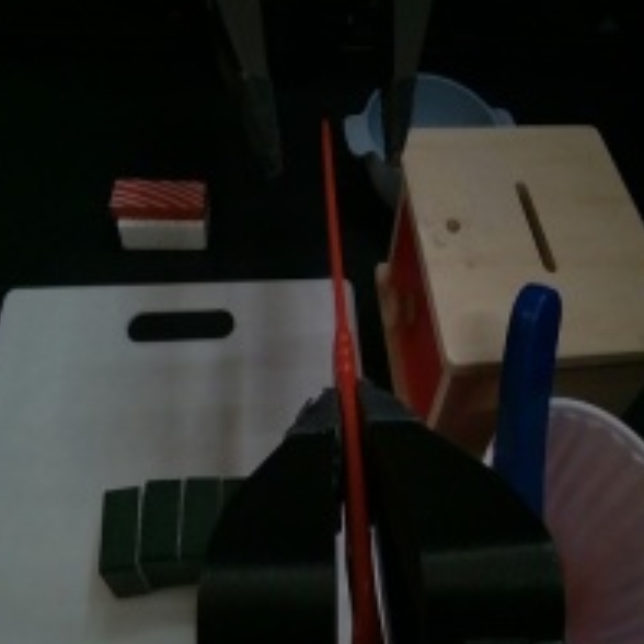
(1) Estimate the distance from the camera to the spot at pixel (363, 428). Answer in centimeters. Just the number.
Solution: 11.7
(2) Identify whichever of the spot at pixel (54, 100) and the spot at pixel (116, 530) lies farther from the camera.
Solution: spot at pixel (54, 100)
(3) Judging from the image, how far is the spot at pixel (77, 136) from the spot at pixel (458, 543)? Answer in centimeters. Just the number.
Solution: 51.0
